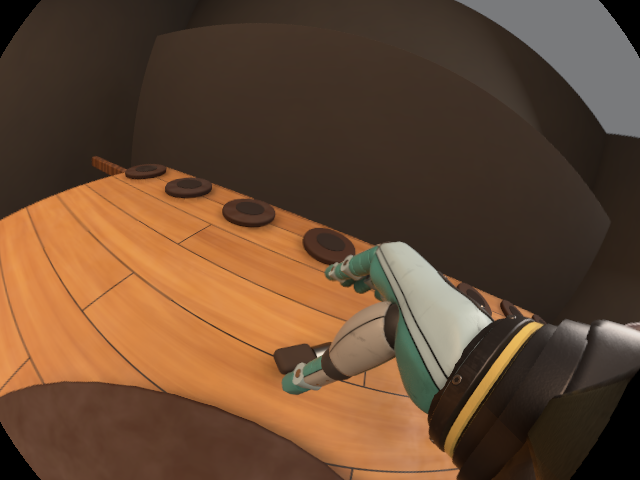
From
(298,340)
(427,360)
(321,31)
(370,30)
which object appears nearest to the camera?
(427,360)

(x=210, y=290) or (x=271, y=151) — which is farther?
(x=271, y=151)

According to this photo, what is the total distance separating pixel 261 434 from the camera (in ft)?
0.451

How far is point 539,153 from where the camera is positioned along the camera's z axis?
1.792ft

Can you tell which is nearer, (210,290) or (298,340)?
(298,340)

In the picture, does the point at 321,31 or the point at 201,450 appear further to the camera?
the point at 321,31

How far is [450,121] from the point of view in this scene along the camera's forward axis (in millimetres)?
621

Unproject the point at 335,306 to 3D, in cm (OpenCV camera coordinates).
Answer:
(2.6, 11.1, 36.0)

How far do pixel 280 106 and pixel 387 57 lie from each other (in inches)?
17.46

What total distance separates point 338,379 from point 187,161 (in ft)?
3.692

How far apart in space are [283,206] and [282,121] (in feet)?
1.122

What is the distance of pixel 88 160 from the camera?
40.56 inches

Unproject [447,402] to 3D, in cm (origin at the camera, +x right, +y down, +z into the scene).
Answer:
(3.8, 4.8, 4.5)

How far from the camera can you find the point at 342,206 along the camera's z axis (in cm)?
83.9

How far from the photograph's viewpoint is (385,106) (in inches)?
25.92

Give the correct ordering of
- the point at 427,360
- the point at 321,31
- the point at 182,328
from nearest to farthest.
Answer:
the point at 427,360
the point at 182,328
the point at 321,31

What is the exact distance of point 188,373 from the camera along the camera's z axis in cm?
17.9

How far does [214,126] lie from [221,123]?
0.133 ft

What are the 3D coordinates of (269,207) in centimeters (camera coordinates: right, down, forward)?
(-13.8, -8.9, 59.0)

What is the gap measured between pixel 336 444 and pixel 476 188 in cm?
88.7

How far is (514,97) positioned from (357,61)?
57.80 inches

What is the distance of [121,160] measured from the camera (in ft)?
4.595

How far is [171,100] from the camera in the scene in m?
0.785
